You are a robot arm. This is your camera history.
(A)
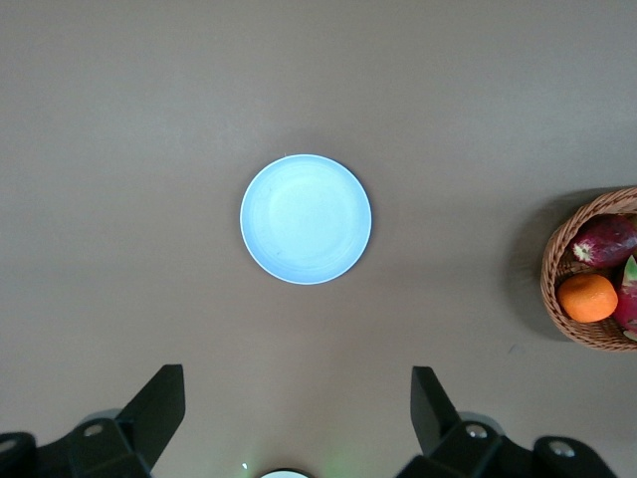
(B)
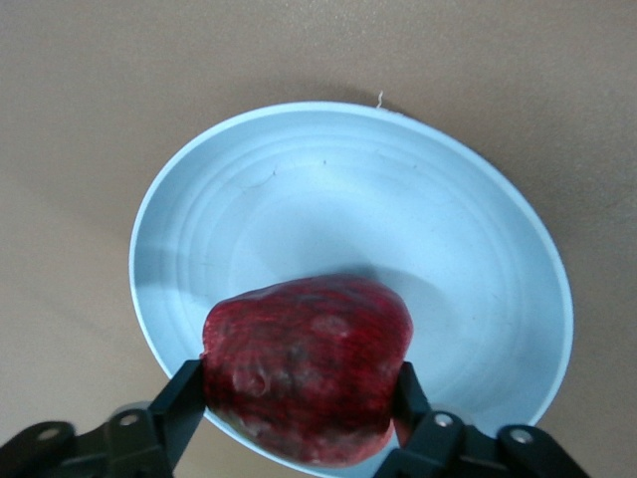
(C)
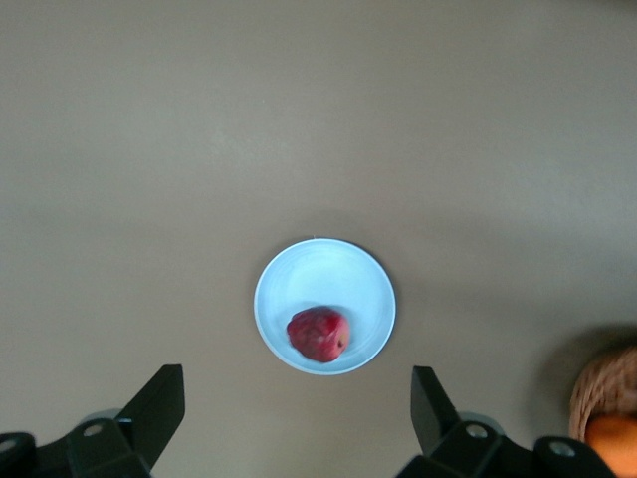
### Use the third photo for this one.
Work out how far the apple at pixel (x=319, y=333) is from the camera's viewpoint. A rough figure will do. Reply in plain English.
Around 51 centimetres.

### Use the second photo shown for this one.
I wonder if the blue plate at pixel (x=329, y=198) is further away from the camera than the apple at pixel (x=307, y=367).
yes

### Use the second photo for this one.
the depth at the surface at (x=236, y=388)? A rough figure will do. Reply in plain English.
Close to 13 centimetres.

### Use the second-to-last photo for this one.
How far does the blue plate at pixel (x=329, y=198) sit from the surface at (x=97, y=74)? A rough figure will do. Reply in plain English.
12 centimetres or so.

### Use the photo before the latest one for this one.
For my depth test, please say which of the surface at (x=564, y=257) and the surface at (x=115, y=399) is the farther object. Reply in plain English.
The surface at (x=115, y=399) sits farther back.

